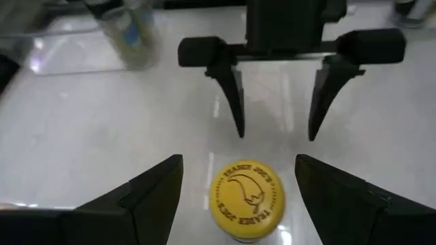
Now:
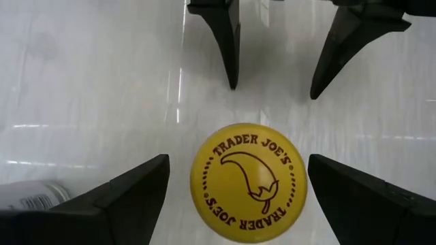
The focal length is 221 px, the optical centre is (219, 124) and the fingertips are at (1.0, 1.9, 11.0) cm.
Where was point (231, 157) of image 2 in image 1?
[234, 177]
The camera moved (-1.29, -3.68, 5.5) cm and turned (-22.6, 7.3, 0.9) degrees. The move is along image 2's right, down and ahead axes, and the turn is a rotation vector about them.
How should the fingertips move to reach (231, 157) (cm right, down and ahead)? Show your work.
Same point in image 1: (234, 177)
Lens distortion: small
Without the rotation = (234, 177) rotated by (22.6, -7.3, -0.9) degrees = (206, 88)
Disparity in y = 88 - 157 = -69 px
Pixels from centre = 88 - 124 = -36 px
Depth = (focal length * move down - pixels from centre * move ahead) / disparity = (221 * (-3.68) - (-36) * 5.5) / (-69) = (-813.28 - (-198)) / (-69) = -615.28 / (-69) = 8.9 cm
Right of the camera = (x - centre x) * depth / focal length = (231 - 219) * 8.9 / 221 = 0.5 cm
Down from the camera = (y - centre y) * depth / focal length = (157 - 124) * 8.9 / 221 = 1.3 cm
From the fingertips = (right, down, depth) - fingertips = (0.5, 1.3, 8.9) - (1.0, 1.9, 11.0) = (-0.5, -0.6, -2.1) cm
Between the fingers? maybe
